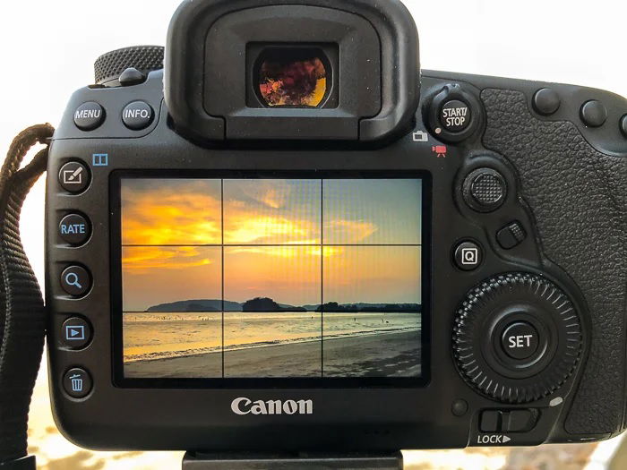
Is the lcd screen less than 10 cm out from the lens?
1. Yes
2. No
2

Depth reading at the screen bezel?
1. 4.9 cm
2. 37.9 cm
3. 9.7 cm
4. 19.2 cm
4

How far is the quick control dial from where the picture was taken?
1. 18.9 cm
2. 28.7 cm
1

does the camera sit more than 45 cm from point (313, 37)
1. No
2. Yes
1

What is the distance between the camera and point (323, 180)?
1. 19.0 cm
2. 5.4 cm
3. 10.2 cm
1

